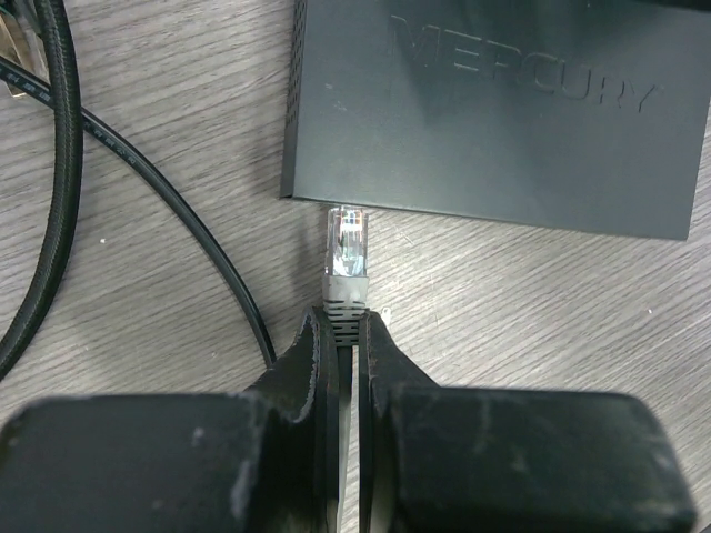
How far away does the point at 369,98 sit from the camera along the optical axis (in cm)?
12.4

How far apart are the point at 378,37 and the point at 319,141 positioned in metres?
0.035

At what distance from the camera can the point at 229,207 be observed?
0.140 m

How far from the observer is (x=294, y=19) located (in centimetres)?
13.5

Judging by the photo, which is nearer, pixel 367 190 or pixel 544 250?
pixel 367 190

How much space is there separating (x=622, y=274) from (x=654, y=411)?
7.4 centimetres

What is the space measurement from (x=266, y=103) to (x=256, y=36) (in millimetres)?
21

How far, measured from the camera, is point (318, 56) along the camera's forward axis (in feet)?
0.389

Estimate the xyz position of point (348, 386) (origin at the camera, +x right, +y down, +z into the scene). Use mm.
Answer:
(-3, 35, 131)

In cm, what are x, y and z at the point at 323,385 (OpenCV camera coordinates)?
(-0.6, 2.2, 8.4)

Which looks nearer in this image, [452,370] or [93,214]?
[93,214]

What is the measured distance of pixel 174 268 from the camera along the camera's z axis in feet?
0.448

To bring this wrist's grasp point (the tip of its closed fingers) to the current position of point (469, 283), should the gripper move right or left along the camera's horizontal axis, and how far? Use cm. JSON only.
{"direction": "right", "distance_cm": 4.7}

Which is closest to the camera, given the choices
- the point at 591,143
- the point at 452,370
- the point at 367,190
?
the point at 367,190

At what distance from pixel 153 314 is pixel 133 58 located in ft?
0.252

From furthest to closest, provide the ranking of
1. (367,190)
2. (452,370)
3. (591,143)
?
(452,370)
(591,143)
(367,190)

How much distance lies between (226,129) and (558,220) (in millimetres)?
115

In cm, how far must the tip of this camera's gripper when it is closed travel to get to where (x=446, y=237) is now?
5.0

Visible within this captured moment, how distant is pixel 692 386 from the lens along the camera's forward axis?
8.57 inches

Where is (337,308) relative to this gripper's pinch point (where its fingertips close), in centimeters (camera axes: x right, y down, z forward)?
(-0.3, -0.6, -1.7)

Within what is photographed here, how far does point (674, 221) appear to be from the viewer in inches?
6.51

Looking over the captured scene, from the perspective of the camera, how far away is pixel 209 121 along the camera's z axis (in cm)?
13.5

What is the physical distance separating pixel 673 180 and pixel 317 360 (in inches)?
6.04

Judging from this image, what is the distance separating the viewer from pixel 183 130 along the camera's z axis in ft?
0.437

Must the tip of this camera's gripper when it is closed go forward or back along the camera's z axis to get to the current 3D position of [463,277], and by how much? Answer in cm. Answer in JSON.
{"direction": "forward", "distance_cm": 2.0}

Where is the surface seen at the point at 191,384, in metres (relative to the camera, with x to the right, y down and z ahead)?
(-0.054, 0.038, 0.142)
